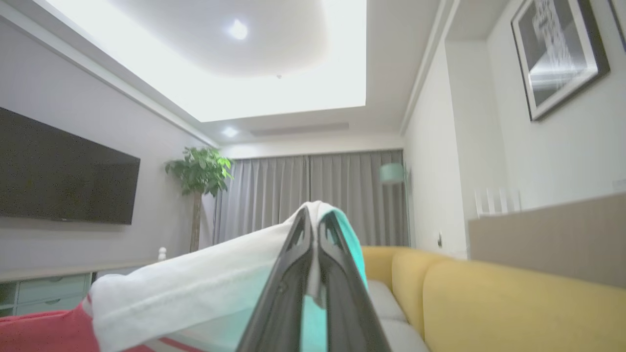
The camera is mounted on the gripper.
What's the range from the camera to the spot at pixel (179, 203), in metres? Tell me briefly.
Measured from the camera, the spot at pixel (179, 203) is 3.107 m away.
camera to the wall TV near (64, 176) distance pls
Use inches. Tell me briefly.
In camera coordinates, the wall TV near (64, 176) has a depth of 71.6 in.
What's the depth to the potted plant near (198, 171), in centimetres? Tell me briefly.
The potted plant near (198, 171) lies at roughly 311.0 cm from the camera.
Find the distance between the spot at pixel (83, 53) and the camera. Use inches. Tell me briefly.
The spot at pixel (83, 53) is at a depth of 80.0 in.
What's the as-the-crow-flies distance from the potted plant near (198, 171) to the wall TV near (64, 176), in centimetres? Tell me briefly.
From the potted plant near (198, 171) to the wall TV near (64, 176) it is 138.5 cm.
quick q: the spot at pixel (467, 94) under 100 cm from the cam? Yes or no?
no
